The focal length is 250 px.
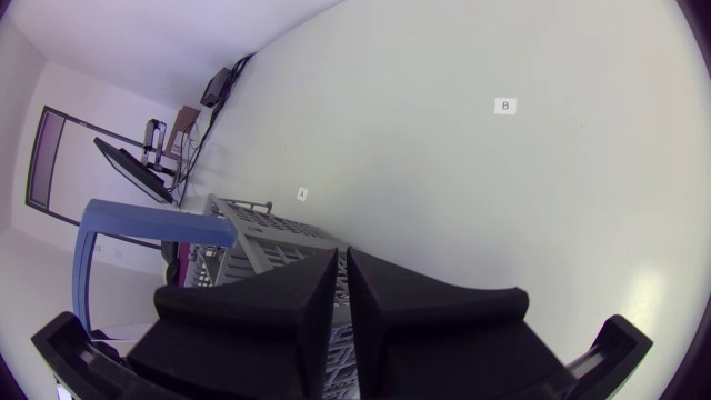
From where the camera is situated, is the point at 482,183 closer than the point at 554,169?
No

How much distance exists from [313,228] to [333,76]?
0.21m

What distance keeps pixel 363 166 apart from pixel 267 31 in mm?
579

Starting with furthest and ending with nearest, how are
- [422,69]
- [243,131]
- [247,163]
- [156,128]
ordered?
[156,128] → [243,131] → [247,163] → [422,69]

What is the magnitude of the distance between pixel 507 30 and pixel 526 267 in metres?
0.20

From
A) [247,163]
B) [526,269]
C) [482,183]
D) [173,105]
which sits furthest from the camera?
[173,105]

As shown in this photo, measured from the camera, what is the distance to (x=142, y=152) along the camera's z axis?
87.3cm

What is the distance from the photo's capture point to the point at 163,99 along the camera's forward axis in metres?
1.69

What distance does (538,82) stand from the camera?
0.14m

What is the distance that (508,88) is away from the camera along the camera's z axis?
0.16m

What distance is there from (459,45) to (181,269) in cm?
88.2

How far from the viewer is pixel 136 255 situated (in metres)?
2.00

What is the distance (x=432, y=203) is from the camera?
0.602 feet

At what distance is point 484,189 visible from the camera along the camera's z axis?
6.19 inches

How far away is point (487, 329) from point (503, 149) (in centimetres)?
15.1

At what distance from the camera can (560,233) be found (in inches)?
4.41

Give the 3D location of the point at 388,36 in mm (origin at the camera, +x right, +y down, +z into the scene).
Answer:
(53, -189, 272)

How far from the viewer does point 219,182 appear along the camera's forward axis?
1.794 feet

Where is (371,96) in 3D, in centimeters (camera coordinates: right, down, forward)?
(2.9, -10.0, 26.3)

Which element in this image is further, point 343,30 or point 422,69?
point 343,30

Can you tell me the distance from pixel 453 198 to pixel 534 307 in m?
0.10

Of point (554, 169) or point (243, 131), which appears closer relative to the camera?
point (554, 169)

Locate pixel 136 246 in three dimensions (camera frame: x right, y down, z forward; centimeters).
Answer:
(-230.1, 64.5, 201.1)
